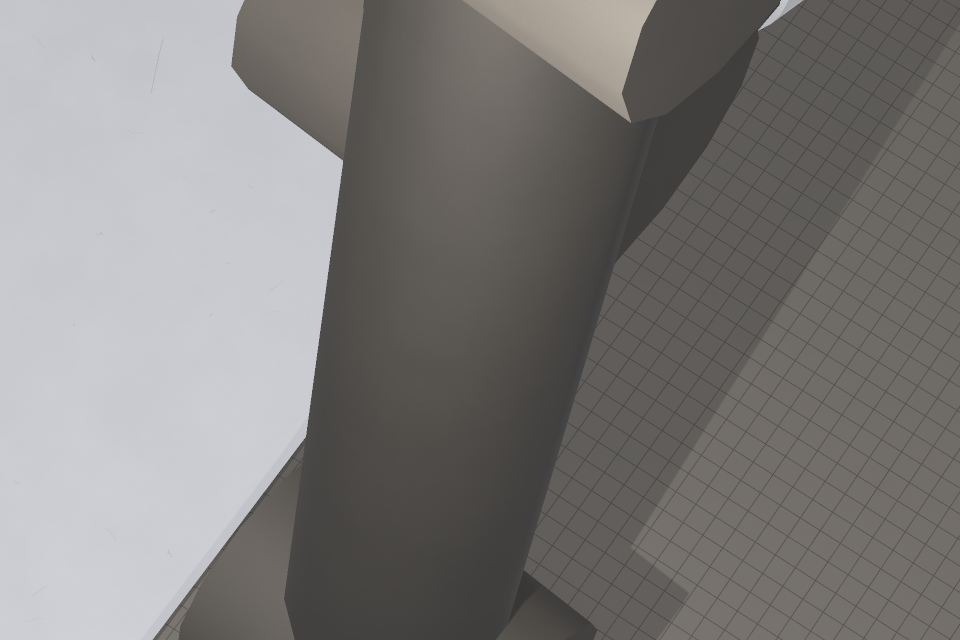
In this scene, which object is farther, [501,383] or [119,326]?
[119,326]

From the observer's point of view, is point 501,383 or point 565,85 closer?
point 565,85

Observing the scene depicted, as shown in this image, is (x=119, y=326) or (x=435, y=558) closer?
(x=435, y=558)

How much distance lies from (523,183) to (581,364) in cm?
11.8

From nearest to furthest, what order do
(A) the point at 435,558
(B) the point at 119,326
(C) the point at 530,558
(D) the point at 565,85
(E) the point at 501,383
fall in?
(D) the point at 565,85 < (E) the point at 501,383 < (A) the point at 435,558 < (C) the point at 530,558 < (B) the point at 119,326

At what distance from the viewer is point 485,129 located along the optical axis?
61.5 centimetres

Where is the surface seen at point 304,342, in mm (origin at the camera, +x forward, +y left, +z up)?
(2096, 126, -16)

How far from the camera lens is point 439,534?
780mm

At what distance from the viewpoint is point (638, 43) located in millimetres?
535

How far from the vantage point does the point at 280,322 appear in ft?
6.896

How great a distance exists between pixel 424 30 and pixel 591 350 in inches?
21.23

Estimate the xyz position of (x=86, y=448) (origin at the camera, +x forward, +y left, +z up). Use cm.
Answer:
(206.3, 27.8, -9.1)

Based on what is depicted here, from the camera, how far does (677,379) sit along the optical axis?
1126 millimetres

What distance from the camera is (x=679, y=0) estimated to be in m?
0.540

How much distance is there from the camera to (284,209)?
2137mm

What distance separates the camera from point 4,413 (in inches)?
81.62

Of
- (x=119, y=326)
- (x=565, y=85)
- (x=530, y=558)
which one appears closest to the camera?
(x=565, y=85)

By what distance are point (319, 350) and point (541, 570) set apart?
1.179 ft

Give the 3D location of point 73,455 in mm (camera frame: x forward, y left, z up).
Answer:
(2061, 287, -96)

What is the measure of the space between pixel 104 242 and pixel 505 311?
1474mm

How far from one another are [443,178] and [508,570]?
0.215 m

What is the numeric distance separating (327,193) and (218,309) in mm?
120

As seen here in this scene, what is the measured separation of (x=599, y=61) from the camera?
0.545m
